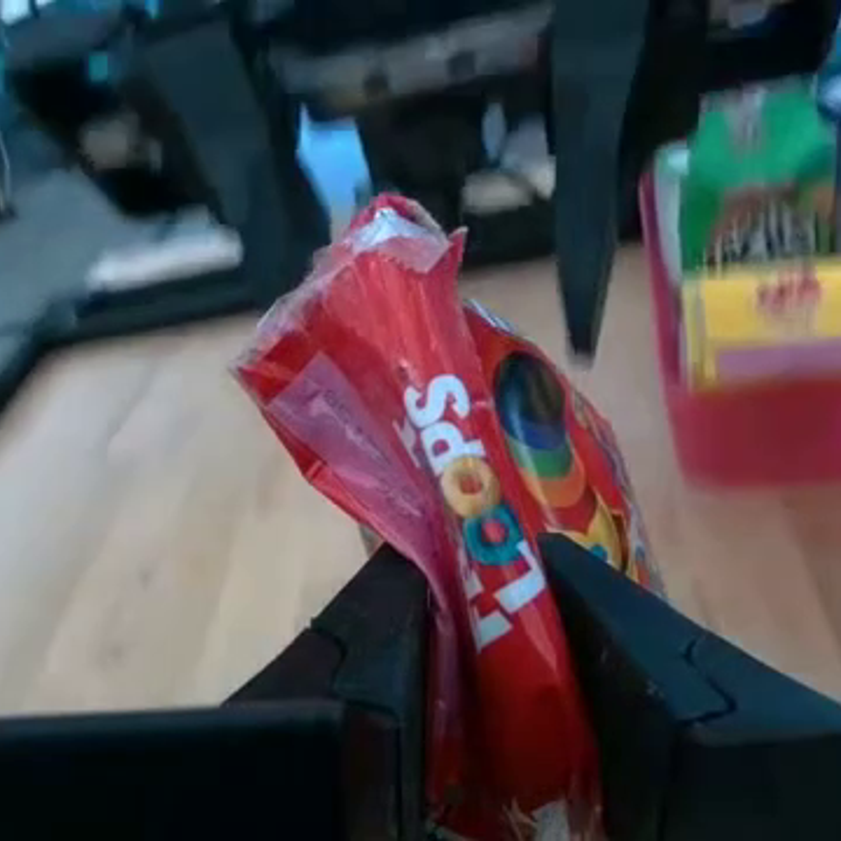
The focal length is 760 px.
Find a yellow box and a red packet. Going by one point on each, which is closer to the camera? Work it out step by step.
Yellow box: at (783, 318), depth ≈ 28.5 cm
Red packet: at (363, 374), depth ≈ 9.4 cm
Compare the depths: 9.4 < 28.5
Answer: red packet
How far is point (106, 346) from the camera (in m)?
0.65
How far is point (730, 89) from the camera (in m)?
0.18
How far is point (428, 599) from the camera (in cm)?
8.5
